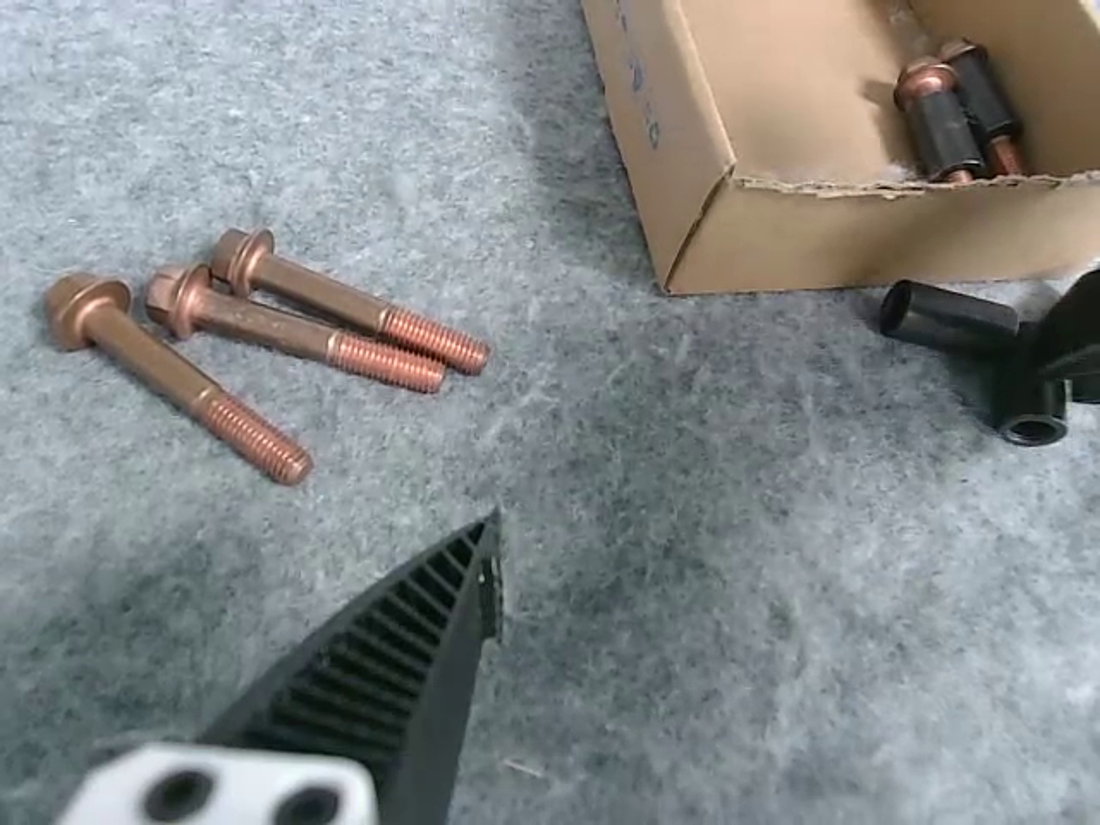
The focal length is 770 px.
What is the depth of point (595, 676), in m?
0.18
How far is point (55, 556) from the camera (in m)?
0.17
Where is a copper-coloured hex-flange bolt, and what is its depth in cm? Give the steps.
Pixel: (86, 305)
Edge pixels: (51, 290), (293, 440)
Apparent size = √((293 - 51)² + (440 - 290)²) = 285 px
Real size ≈ 6.9 cm
Depth = focal length × real size / apparent size = 770 × 6.9 / 285 = 18.6 cm
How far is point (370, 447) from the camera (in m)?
0.20
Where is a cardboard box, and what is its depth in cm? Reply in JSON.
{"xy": [758, 124], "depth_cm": 27.4}
